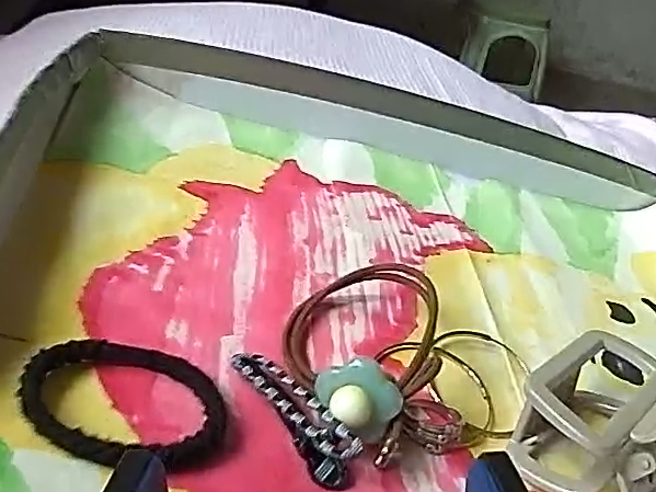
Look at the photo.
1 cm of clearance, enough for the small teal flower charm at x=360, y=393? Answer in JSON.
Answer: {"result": false}
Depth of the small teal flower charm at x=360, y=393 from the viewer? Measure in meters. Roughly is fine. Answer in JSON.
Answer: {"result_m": 0.18}
